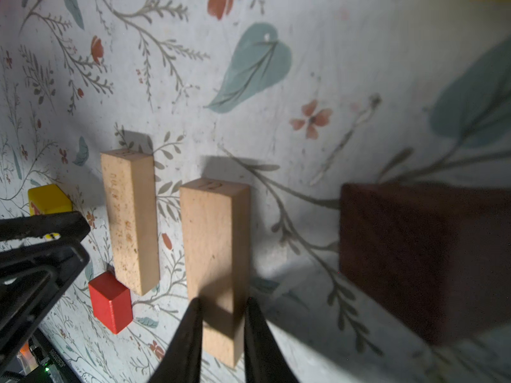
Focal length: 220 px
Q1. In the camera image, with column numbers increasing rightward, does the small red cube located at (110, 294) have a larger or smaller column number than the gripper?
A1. smaller

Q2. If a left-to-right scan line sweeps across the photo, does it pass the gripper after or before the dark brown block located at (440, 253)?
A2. before

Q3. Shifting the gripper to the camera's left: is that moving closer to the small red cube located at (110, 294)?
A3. yes

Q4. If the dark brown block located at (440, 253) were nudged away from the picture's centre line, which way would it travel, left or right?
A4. right

